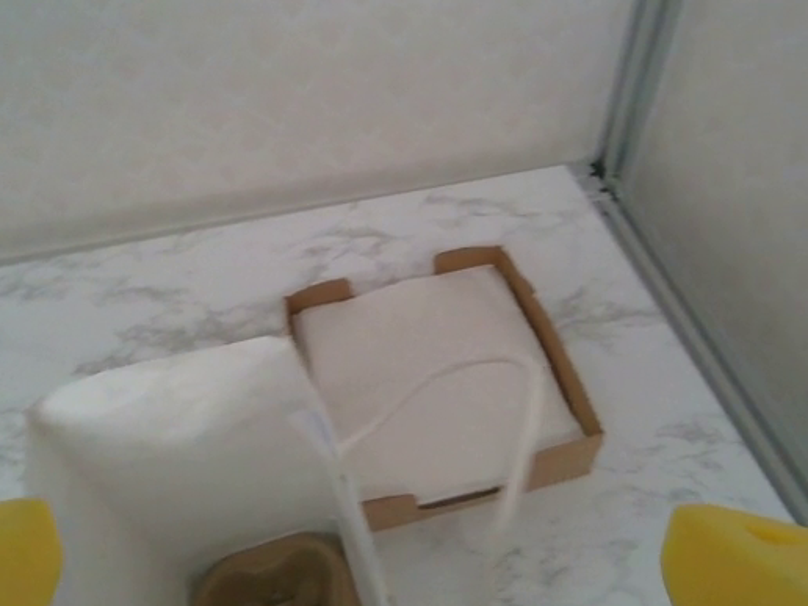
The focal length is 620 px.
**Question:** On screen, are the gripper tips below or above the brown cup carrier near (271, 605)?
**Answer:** above

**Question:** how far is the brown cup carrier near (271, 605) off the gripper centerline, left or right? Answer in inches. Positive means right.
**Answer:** -2.4

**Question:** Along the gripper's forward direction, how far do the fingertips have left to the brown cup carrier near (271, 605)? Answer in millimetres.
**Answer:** 224

